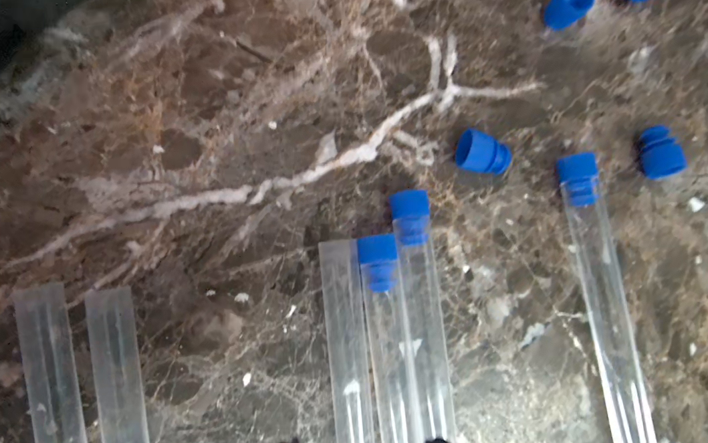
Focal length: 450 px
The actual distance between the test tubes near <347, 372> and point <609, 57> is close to 182 mm.
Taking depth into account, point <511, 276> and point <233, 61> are 146 mm apart.
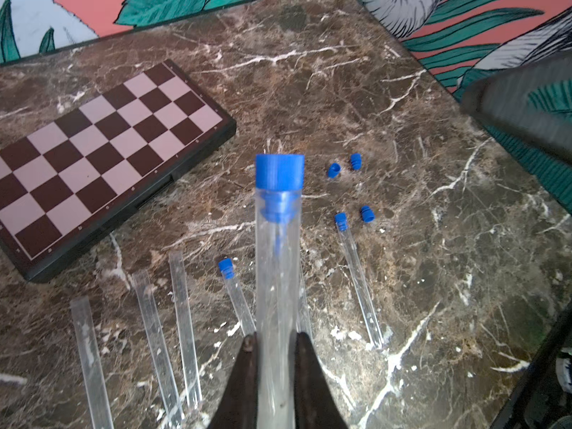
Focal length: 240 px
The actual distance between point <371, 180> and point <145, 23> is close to 485 mm.
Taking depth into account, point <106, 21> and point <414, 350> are 657 mm apart.
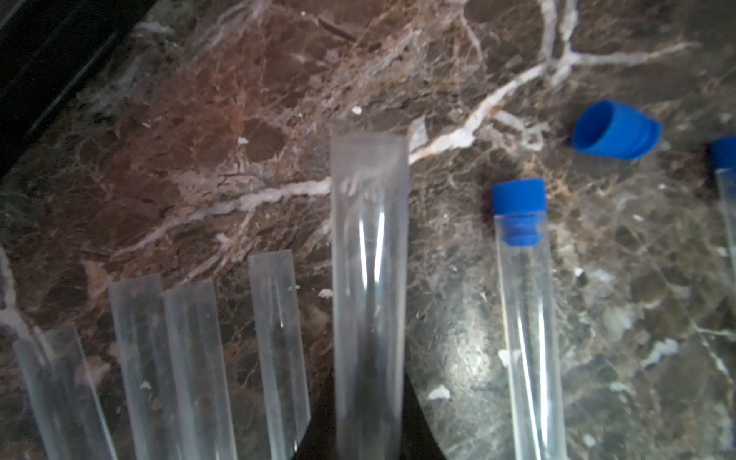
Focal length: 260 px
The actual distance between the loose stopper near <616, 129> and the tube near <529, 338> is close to 71 mm.
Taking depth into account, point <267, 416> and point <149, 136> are 114 mm apart.
